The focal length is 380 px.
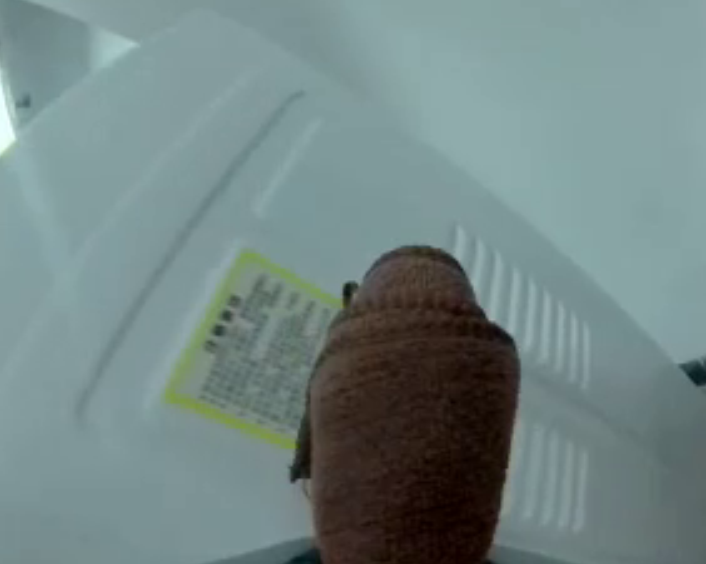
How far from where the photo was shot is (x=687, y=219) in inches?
12.54

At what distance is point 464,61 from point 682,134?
0.206 meters

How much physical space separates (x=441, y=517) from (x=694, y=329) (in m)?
0.592

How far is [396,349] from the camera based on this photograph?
72 millimetres

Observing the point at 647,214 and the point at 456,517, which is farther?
the point at 647,214

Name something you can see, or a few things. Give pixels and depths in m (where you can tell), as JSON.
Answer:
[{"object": "white box-shaped plastic water dispenser", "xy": [56, 359]}, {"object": "yellow printed label", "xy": [244, 339]}, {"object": "rust-brown knitted cloth", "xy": [406, 432], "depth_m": 0.065}]

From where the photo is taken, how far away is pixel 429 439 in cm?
6.4

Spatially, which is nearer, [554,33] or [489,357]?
[489,357]

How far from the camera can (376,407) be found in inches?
2.68

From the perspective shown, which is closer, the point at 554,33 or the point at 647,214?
the point at 554,33

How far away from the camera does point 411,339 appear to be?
73 millimetres

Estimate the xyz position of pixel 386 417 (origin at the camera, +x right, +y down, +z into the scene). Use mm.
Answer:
(6, 25, 67)

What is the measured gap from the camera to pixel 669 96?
25.1cm

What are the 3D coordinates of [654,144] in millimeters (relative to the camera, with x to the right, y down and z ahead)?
(271, -139, 285)

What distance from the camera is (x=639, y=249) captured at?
0.370 m

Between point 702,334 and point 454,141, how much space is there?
1.496 ft

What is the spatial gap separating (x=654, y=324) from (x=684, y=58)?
1.207 feet

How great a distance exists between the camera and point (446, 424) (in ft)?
0.214
